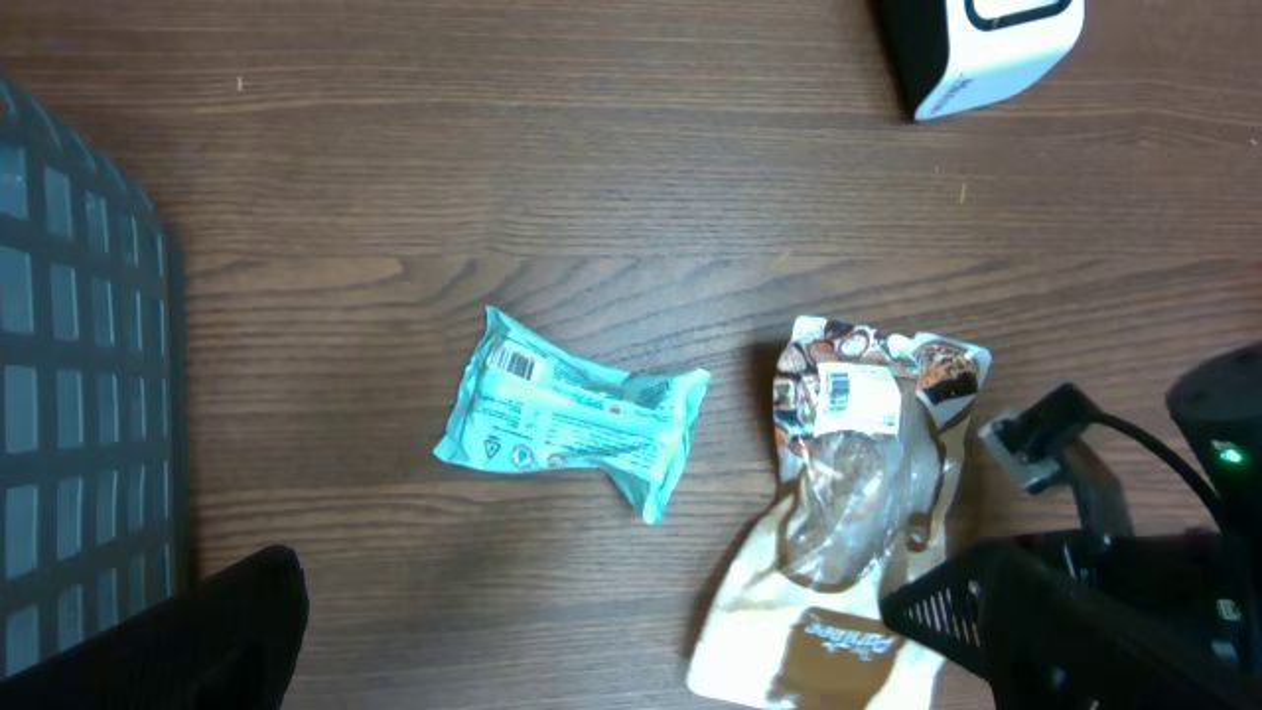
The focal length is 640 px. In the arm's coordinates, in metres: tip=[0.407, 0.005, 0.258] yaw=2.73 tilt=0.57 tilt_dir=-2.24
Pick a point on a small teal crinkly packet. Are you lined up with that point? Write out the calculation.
Small teal crinkly packet: pixel (555, 413)
Where the gripper would land: (557, 466)
Offset right in the picture ≈ -0.001 m
Offset up in the picture ≈ 0.028 m
Picture right, in the arm's axes = (cos(yaw), sin(yaw)) = (cos(2.73), sin(2.73)) = (-0.916, 0.400)
Picture up, in the arm's axes = (-sin(yaw), cos(yaw)) = (-0.400, -0.916)
Move = offset right × picture right + offset up × picture up = -0.001 × (-0.916, 0.400) + 0.028 × (-0.400, -0.916) = (-0.010, -0.026) m
Target = tip + move = (0.407, 0.005) + (-0.010, -0.026) = (0.397, -0.021) m
Distance to move = √((-0.010)² + (-0.026)²) = 0.028 m
Lined up (within 0.02 m)? 0.028 ≥ 0.02, so no
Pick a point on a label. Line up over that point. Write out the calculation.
Label: pixel (860, 397)
Where the gripper would land: (557, 466)
Offset right in the picture ≈ 0.167 m
Offset up in the picture ≈ 0.038 m
Picture right, in the arm's axes = (cos(yaw), sin(yaw)) = (cos(2.73), sin(2.73)) = (-0.916, 0.400)
Picture up, in the arm's axes = (-sin(yaw), cos(yaw)) = (-0.400, -0.916)
Move = offset right × picture right + offset up × picture up = 0.167 × (-0.916, 0.400) + 0.038 × (-0.400, -0.916) = (-0.168, 0.032) m
Target = tip + move = (0.407, 0.005) + (-0.168, 0.032) = (0.239, 0.037) m
Distance to move = √((-0.168)² + 0.032²) = 0.171 m
Lined up before the move (within 0.02 m)? 0.171 ≥ 0.02, so no
